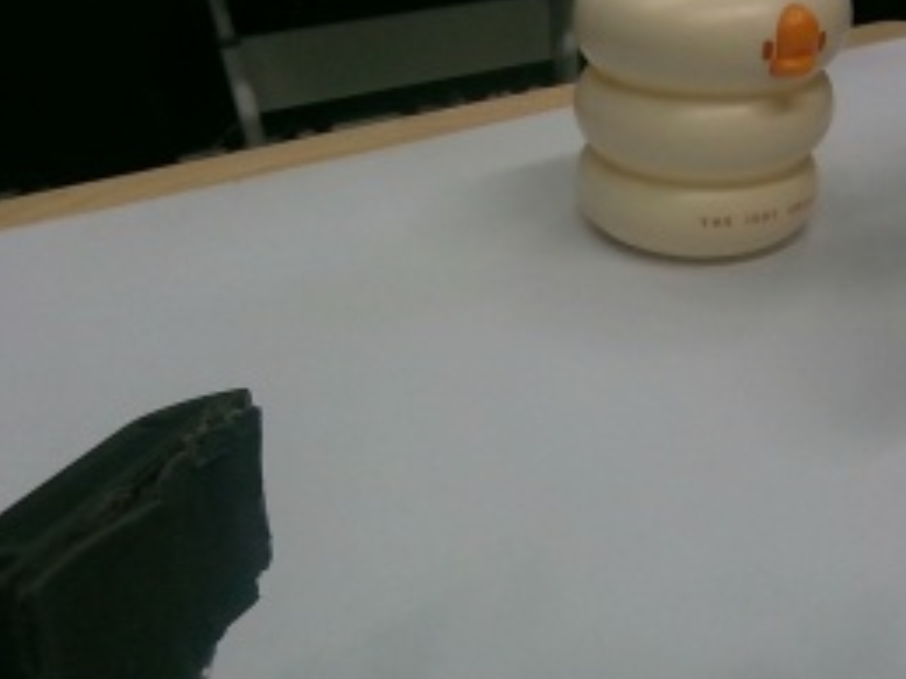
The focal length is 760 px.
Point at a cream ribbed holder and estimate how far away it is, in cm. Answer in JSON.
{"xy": [708, 47], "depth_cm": 25.3}
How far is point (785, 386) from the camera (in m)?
0.244
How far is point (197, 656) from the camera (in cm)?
7.5
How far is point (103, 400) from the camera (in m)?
0.246
